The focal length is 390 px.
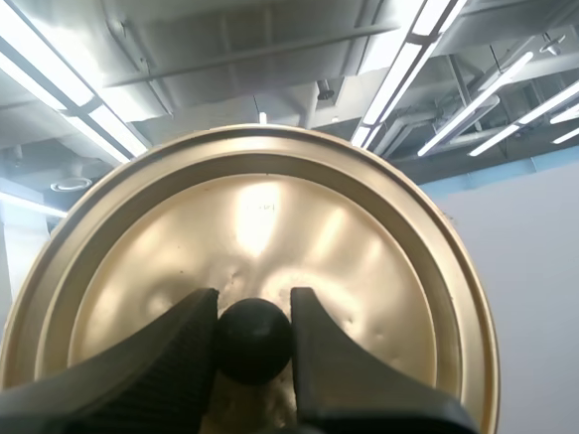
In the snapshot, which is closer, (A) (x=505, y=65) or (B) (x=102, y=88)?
(B) (x=102, y=88)

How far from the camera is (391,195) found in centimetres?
14.6

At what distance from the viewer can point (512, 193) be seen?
52.5 centimetres

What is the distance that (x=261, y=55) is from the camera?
6.923 feet

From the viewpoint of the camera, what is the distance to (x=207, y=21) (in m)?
1.809

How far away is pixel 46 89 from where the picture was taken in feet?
5.768

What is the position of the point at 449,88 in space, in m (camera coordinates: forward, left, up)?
(4.206, -1.770, 1.420)

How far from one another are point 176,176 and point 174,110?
264.6cm

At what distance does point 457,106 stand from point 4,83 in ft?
14.156

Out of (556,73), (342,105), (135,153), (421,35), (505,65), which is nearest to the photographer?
(421,35)

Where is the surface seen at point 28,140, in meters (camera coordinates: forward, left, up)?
(2.519, 1.712, 0.502)

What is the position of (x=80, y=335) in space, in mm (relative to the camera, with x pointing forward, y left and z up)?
(134, 72, -41)

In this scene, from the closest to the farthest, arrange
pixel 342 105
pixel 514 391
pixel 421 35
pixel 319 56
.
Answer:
pixel 514 391, pixel 421 35, pixel 319 56, pixel 342 105

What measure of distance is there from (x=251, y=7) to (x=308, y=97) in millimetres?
1978

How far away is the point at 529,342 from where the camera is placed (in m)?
0.492

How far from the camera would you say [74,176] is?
11.444ft

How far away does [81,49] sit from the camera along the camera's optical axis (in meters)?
1.831

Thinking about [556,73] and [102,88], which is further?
[556,73]

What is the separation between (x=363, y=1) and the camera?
1862 mm

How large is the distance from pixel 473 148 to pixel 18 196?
542.3cm

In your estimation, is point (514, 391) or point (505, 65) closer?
point (514, 391)

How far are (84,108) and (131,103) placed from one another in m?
0.399

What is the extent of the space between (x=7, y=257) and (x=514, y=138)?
6.223 metres
